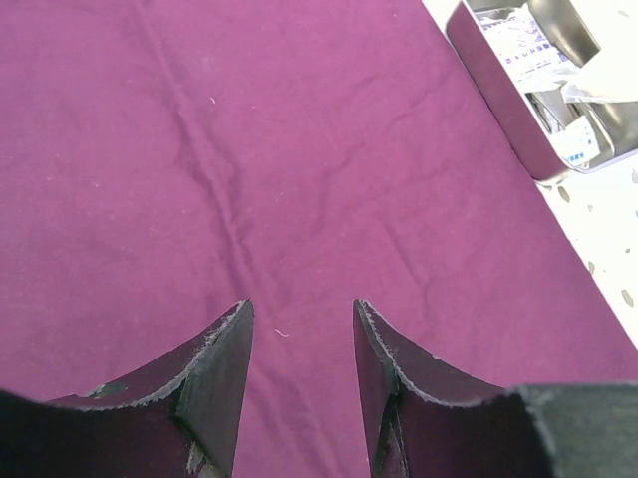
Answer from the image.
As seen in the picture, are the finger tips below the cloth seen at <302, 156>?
yes
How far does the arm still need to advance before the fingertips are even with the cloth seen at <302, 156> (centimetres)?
19.3
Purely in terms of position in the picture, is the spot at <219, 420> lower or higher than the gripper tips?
lower
